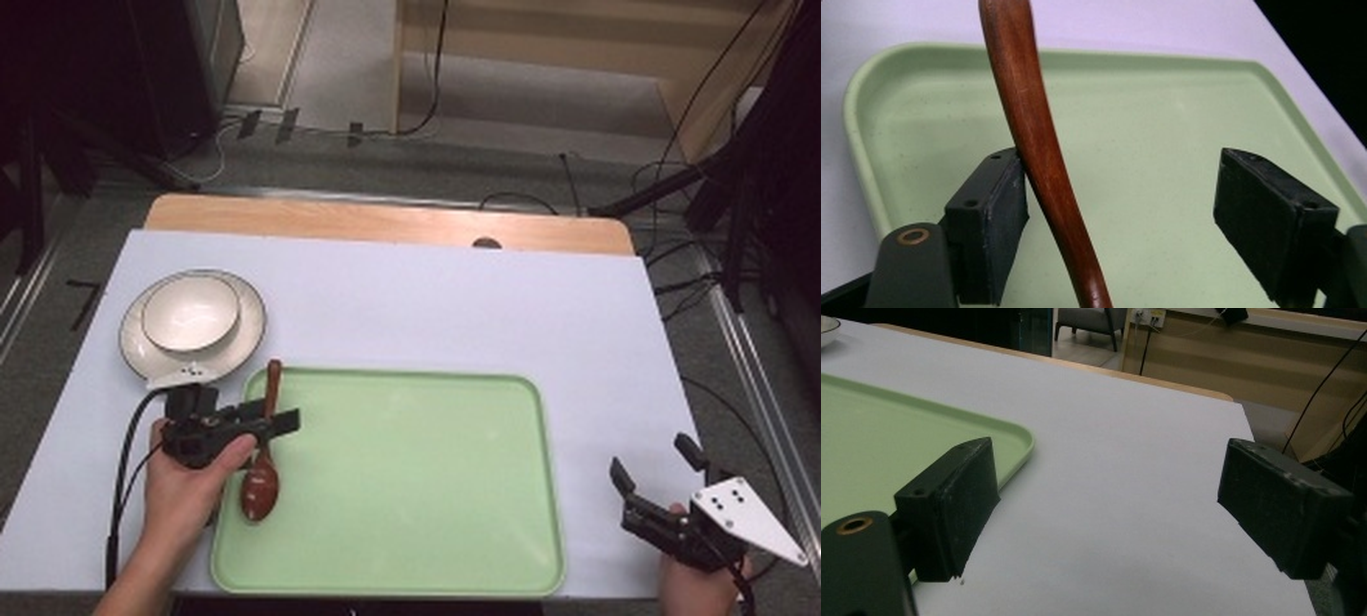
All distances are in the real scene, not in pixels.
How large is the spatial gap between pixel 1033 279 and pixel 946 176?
0.154ft

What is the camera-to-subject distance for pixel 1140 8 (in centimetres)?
28.0

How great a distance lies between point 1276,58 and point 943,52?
450 mm

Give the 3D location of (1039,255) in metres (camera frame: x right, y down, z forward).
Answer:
(-0.020, 0.037, 0.121)

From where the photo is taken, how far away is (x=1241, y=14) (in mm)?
459

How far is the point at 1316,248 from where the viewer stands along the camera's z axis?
6.6 cm

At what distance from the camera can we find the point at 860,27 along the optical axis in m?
0.128

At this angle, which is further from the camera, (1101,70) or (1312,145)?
(1312,145)

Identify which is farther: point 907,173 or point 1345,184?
point 1345,184

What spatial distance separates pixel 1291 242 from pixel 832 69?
0.145 meters

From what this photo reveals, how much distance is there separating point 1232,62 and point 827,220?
309 millimetres

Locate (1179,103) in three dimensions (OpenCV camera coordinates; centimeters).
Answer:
(5.8, -3.4, 23.3)

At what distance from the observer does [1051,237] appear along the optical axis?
123mm

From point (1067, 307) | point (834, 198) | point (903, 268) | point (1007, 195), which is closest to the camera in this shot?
point (903, 268)

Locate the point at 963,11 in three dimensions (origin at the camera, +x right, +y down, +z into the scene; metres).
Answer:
(-0.062, -0.068, 0.162)

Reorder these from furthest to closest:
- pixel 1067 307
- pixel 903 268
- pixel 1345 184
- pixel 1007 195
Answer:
1. pixel 1345 184
2. pixel 1067 307
3. pixel 1007 195
4. pixel 903 268

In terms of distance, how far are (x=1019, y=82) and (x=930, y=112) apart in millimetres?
61

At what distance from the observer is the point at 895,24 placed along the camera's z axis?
0.137m

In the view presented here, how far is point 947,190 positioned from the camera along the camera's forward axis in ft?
0.375

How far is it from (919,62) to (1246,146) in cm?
23.2

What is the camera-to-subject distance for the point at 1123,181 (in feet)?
0.542

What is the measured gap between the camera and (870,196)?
8.9 centimetres

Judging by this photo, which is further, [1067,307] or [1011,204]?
[1067,307]
